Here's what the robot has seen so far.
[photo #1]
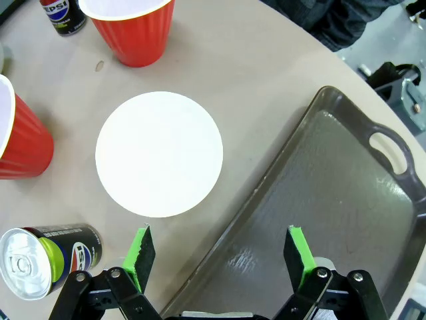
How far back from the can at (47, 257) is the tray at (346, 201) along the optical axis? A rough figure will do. 6 inches
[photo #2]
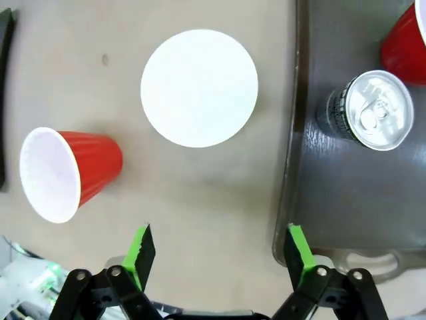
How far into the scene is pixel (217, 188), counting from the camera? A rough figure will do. 11 inches
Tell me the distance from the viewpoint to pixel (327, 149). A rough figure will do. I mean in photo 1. 11 inches
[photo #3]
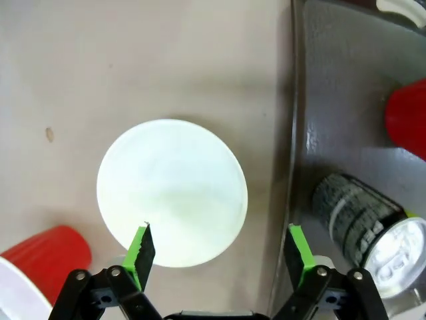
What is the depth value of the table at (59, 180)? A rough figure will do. 9 inches
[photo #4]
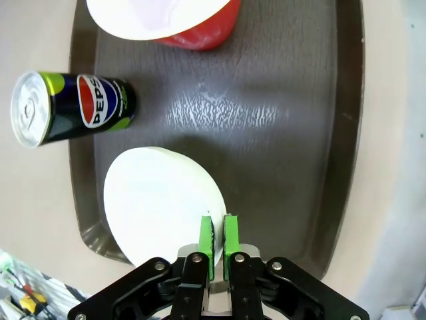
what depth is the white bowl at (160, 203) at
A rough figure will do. 7 inches
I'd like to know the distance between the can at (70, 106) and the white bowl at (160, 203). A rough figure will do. 4 inches
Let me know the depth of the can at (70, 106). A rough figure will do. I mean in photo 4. 5 inches
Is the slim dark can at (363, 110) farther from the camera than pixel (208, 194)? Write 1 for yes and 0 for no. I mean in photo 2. 0
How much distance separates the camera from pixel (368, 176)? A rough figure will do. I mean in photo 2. 10 inches
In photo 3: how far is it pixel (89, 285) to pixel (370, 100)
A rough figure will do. 10 inches
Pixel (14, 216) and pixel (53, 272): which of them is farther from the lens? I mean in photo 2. Pixel (53, 272)
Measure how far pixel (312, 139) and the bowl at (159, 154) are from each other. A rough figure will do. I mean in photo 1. 7 inches
